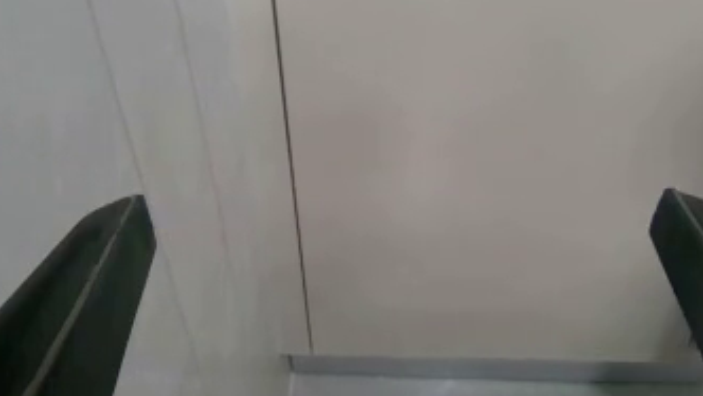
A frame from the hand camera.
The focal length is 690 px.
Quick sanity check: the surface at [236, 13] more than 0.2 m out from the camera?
yes

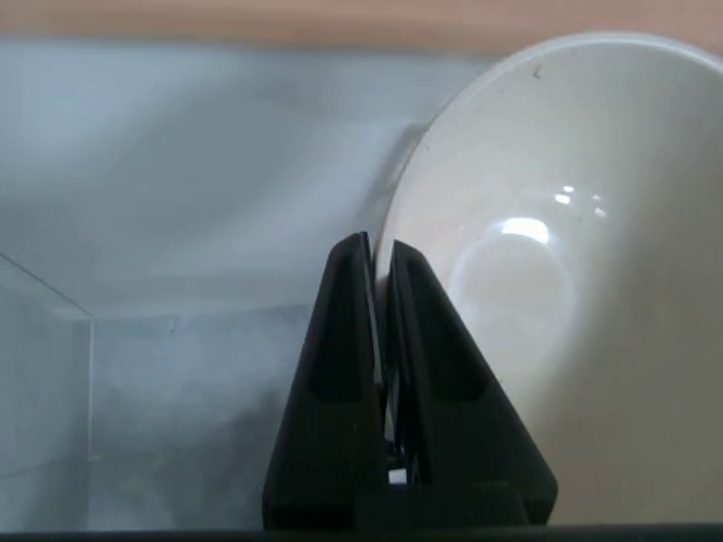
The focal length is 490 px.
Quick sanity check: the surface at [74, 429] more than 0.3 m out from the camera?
yes

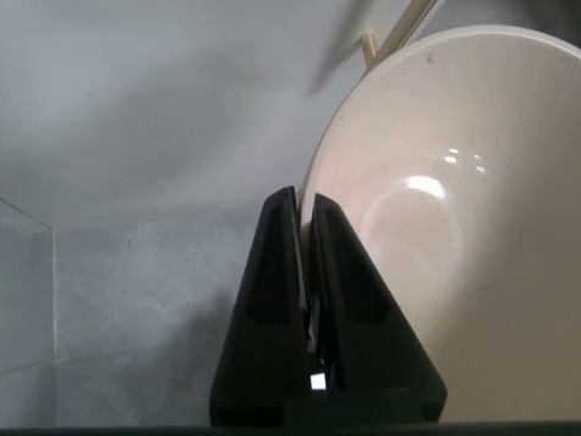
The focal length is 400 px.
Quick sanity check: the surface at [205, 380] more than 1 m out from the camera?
no

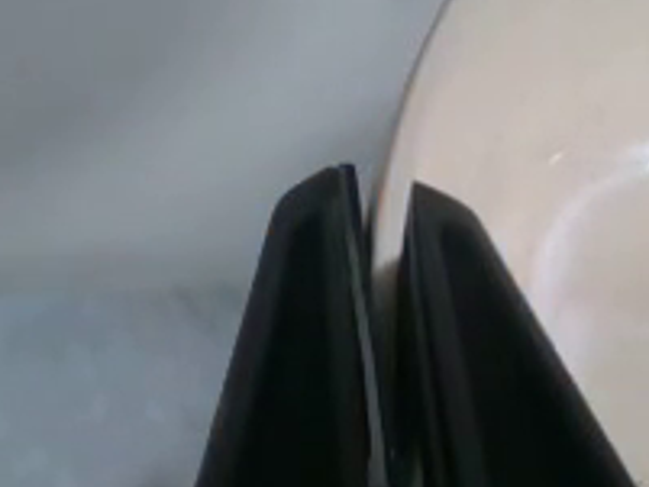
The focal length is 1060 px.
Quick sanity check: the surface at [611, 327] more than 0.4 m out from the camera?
no

